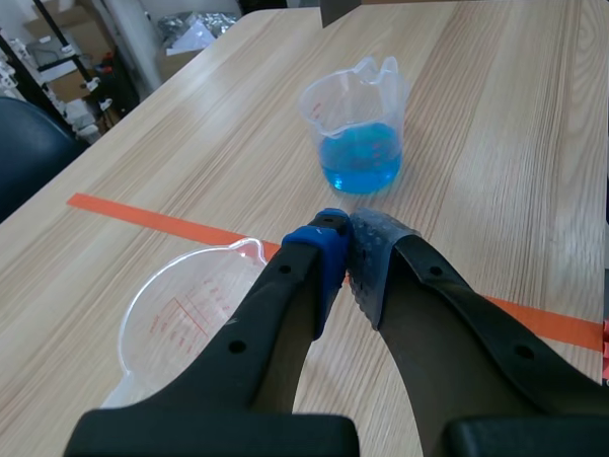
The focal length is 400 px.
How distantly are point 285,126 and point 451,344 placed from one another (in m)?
0.45

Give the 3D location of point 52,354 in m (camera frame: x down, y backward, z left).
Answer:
(0.105, -0.331, 0.210)

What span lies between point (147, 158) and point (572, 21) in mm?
575

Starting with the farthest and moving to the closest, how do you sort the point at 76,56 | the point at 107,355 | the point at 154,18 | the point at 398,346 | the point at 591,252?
the point at 154,18 → the point at 76,56 → the point at 107,355 → the point at 591,252 → the point at 398,346

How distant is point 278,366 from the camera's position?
0.210 feet

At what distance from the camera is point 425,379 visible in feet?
0.26

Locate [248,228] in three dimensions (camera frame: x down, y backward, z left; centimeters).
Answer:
(0.0, -38.1, 5.3)

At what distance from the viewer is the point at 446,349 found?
7.0 cm

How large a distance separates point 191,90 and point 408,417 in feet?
1.80

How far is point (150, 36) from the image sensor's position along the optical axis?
7.474 ft

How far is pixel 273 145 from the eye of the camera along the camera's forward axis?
465mm

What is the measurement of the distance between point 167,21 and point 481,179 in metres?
2.45

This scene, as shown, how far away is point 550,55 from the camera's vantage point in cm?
46.9

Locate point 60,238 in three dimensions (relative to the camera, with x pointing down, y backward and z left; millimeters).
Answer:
(11, -433, 265)

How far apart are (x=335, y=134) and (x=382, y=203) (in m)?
0.08

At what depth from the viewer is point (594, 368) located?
0.23 m

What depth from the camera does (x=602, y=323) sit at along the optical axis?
246 mm

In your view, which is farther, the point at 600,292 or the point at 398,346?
the point at 600,292

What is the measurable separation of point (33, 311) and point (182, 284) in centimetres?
21.8

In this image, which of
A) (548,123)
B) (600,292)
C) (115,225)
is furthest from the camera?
(115,225)

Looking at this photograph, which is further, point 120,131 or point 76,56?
point 76,56

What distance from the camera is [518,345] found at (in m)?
0.06

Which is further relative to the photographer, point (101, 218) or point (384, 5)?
point (384, 5)
